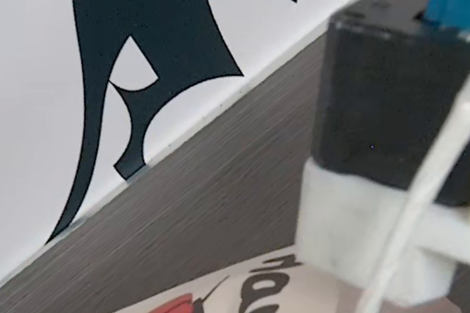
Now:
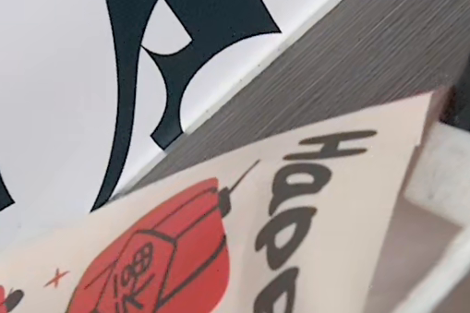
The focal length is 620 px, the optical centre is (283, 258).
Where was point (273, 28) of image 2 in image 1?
[236, 71]
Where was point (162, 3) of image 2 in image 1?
[131, 43]
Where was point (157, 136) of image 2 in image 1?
[120, 166]
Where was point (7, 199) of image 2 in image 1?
out of view
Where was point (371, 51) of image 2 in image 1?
hidden
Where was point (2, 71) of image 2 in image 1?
out of view
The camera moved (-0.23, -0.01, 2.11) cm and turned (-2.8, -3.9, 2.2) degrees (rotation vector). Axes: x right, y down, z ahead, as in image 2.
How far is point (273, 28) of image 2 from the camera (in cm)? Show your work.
In image 1: (236, 71)
Lens distortion: small, but non-square pixels can throw off triangulation
Depth ≈ 45.2 cm
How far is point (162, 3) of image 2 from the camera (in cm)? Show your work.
In image 1: (131, 43)
Lens distortion: small, but non-square pixels can throw off triangulation
Depth ≈ 40.5 cm
